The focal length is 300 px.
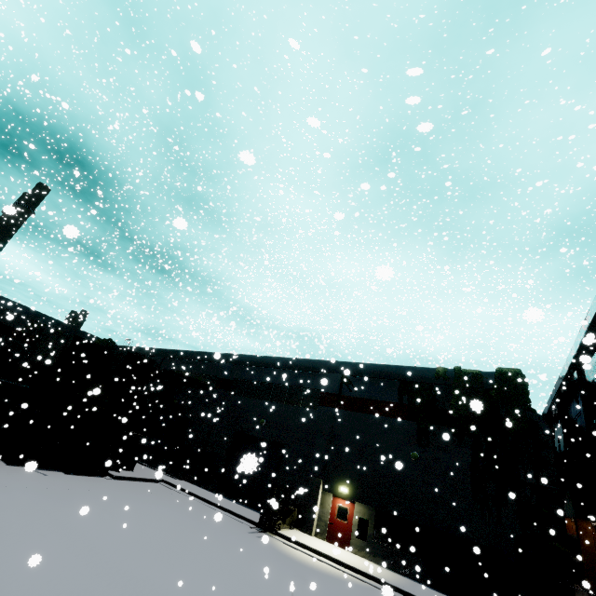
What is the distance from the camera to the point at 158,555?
1070cm

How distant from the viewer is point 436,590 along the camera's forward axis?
14148 millimetres

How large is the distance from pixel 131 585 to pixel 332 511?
12.8 m

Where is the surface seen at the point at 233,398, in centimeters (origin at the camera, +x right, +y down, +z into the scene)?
(-570, 882, 2627)

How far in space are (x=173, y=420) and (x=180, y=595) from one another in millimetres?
22238

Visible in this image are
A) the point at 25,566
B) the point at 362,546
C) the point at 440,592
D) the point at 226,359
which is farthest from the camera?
the point at 226,359

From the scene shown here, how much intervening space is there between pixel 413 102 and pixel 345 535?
69.4ft

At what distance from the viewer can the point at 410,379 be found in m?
19.6

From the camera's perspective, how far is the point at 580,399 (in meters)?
22.8

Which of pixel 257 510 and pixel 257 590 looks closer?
pixel 257 590

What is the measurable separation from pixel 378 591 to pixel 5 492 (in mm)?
16523

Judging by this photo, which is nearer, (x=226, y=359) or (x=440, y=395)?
(x=440, y=395)

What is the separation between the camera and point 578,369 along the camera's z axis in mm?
23375

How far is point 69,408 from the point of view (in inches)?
404

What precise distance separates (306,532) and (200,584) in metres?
10.5

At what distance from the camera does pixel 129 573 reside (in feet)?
29.7

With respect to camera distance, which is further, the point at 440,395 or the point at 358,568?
the point at 440,395

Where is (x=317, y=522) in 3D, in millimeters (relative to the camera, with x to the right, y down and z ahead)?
(1165, 13726, 18188)

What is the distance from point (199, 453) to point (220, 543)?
12.3 metres

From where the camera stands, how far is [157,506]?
16.5m

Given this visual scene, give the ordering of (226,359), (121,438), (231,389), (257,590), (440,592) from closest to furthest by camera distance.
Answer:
(257,590) < (440,592) < (121,438) < (231,389) < (226,359)

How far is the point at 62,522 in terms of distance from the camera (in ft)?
36.8

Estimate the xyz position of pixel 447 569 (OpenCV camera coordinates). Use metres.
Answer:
(4.01, 7.28, 7.99)
